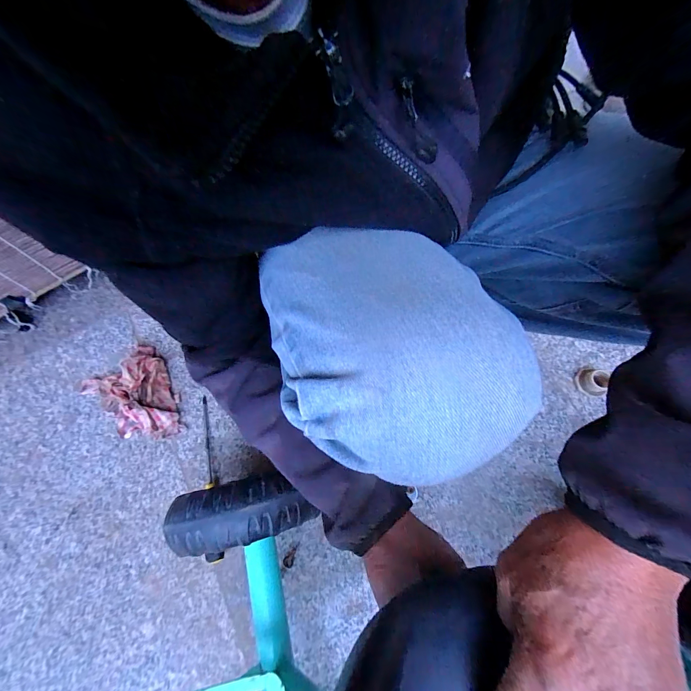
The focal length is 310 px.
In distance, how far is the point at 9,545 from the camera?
0.496 metres

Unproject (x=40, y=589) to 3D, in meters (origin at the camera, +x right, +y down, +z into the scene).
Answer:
(-0.462, 0.369, 0.474)

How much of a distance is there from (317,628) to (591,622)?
425 mm

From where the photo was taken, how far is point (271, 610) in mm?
359

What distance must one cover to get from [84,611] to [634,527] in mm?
683

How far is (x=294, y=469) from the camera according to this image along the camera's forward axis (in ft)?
0.993

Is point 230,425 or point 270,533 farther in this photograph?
point 230,425

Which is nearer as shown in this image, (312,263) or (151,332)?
(312,263)

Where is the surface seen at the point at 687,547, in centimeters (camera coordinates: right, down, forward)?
(13.9, 8.2, 12.8)

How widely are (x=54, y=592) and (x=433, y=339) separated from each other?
694 millimetres

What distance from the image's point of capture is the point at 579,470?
16.8 cm

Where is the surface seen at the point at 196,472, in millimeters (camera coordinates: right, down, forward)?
(-247, 210, 519)

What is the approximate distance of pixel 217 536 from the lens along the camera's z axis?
1.015 feet

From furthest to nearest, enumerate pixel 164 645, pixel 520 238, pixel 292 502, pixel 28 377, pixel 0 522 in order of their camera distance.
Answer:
pixel 28 377 → pixel 0 522 → pixel 164 645 → pixel 292 502 → pixel 520 238

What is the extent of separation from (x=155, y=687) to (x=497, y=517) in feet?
1.755

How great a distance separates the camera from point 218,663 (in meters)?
0.433

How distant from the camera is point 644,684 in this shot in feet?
0.468

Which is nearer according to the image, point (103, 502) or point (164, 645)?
point (164, 645)

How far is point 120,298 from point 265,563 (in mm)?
561

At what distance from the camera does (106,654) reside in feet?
1.456

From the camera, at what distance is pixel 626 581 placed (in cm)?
15.2

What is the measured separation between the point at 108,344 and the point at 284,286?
22.20 inches

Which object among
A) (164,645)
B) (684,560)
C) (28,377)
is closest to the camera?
(684,560)
